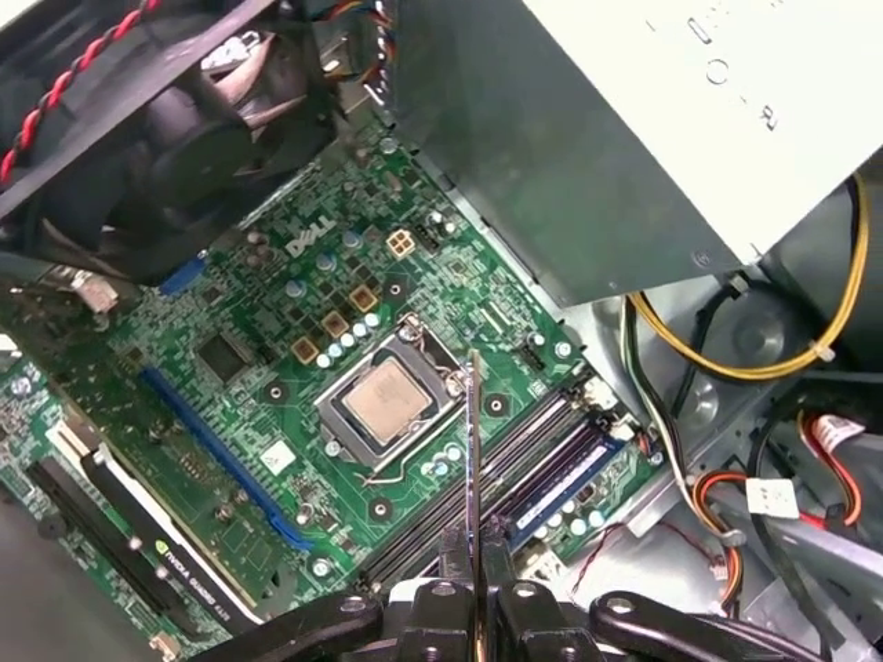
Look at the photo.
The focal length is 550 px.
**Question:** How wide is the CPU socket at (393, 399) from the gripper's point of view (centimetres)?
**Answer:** 4.7

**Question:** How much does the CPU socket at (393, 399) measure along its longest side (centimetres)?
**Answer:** 6.7

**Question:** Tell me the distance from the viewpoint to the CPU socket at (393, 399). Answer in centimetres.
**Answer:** 25.8

